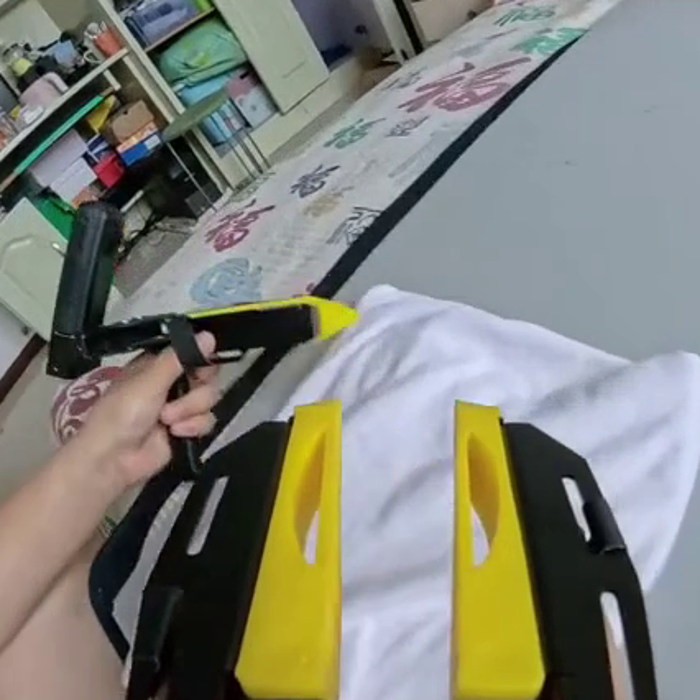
How far back from the lens is pixel column 406, row 682 (cm)? No need to be exact. Spell it out.
Answer:
Twenty-two centimetres.
So how far away from us is pixel column 86, row 53 in this picture (cm)? No need to be exact. Spell it out.
Answer:
Two hundred five centimetres.
Guess how far pixel column 340, row 347 is from the lens. Use cm. No need to be exact. Spell it out.
Answer:
Forty-one centimetres.
Taking 10 centimetres as the threshold, is pixel column 252, row 541 beyond it from the camera? Return a boolean.
Answer:
False
Determine whether pixel column 367, row 396 is located at a distance greater than 80 centimetres from the camera. Return a boolean.
Answer:
False
